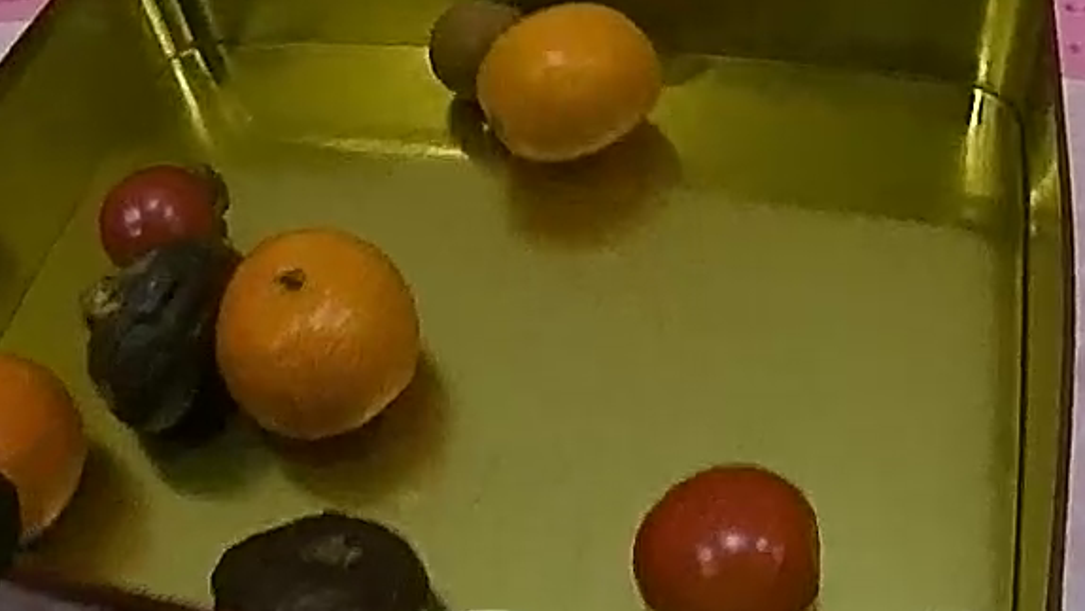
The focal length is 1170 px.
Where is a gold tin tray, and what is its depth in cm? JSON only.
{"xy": [815, 273], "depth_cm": 24.8}
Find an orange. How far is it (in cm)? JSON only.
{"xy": [322, 324], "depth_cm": 20.8}
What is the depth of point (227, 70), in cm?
29.7
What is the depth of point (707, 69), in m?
0.284
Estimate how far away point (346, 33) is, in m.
0.294
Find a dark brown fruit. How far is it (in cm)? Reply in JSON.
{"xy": [343, 581], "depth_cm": 18.3}
